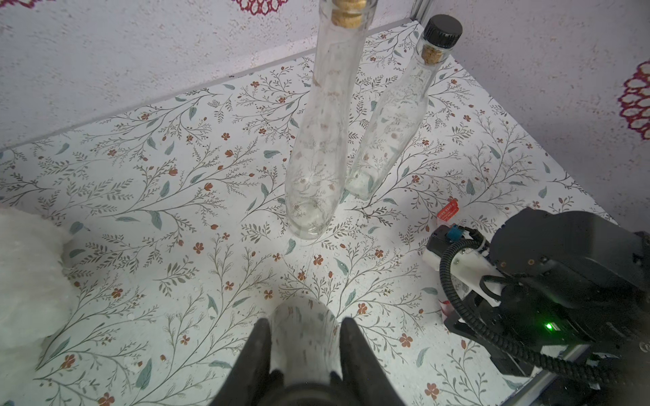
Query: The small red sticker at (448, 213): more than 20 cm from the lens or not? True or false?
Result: True.
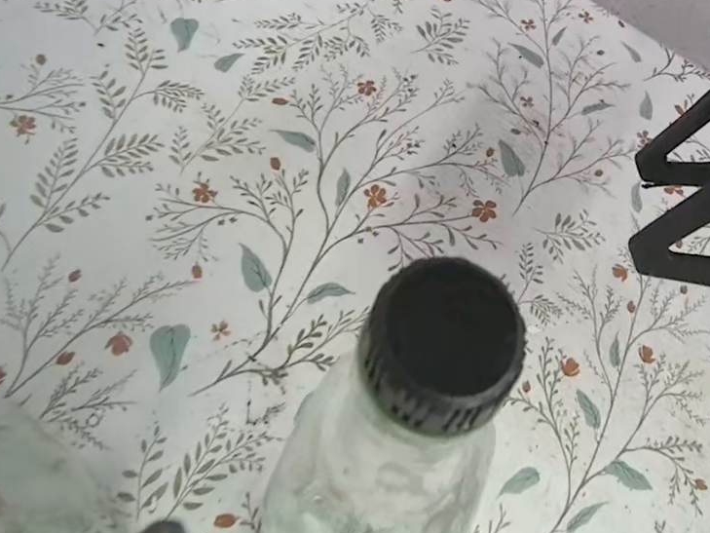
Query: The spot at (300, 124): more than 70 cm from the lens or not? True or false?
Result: False.
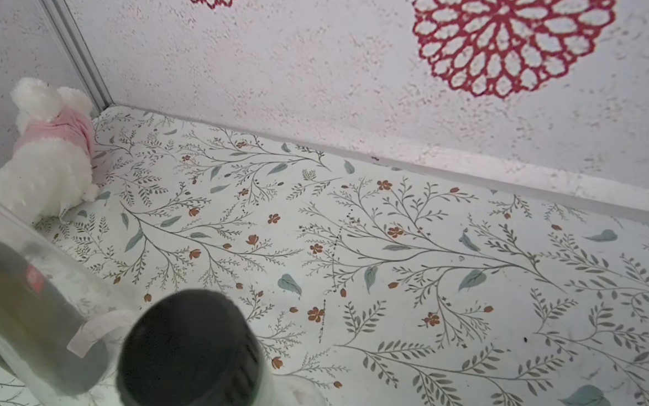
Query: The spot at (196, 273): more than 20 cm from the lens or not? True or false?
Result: True.
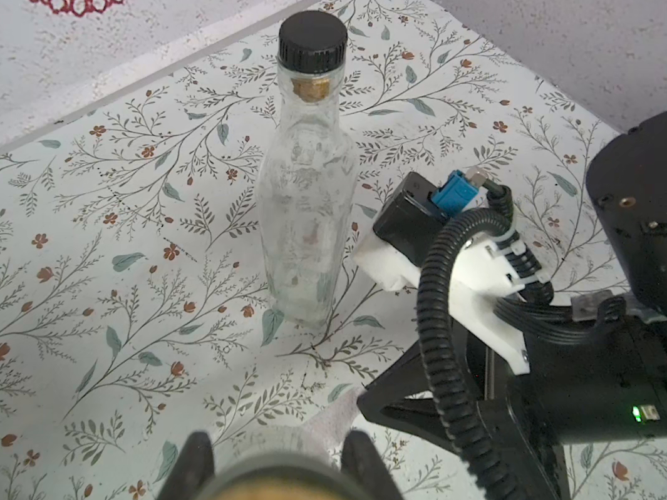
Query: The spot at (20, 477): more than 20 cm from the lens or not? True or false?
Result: True.
